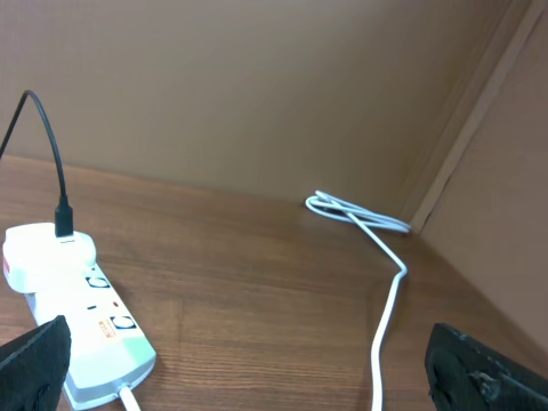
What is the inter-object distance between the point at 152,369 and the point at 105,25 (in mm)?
458

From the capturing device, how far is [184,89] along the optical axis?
56.9 cm

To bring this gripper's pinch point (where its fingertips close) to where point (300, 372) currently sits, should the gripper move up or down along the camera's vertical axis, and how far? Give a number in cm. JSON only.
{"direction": "down", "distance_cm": 11.9}

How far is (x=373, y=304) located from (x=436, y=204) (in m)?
0.38

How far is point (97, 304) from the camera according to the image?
302 mm

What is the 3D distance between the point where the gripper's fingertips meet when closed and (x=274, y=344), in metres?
0.29

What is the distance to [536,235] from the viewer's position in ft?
1.88

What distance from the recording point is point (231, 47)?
0.56 m

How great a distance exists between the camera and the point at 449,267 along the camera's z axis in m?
0.66

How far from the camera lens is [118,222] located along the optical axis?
46.4cm

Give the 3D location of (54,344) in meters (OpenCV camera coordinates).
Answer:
(-0.052, 0.033, 0.084)

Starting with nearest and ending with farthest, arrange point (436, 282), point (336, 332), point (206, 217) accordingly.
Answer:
point (336, 332)
point (206, 217)
point (436, 282)

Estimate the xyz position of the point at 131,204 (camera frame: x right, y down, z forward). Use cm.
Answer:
(-20.2, -0.1, 51.3)

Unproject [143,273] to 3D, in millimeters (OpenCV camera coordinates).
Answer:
(-142, 74, 392)

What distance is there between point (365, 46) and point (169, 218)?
423 mm

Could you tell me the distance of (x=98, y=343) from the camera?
0.27 meters

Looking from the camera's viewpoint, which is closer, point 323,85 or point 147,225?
point 147,225

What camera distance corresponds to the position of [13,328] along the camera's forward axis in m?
0.28

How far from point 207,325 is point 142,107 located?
368 mm

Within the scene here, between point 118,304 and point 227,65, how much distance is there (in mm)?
403

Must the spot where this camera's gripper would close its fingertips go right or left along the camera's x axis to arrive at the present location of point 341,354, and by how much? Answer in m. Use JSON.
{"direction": "right", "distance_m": 0.075}

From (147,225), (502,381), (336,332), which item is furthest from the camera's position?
(147,225)

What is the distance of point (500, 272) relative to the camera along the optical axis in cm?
61.0

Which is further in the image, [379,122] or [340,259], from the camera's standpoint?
[379,122]

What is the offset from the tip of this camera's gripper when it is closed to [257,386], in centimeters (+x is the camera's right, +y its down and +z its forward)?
(-0.8, 11.9, 21.8)

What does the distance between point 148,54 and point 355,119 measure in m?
0.36

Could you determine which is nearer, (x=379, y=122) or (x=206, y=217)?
(x=206, y=217)
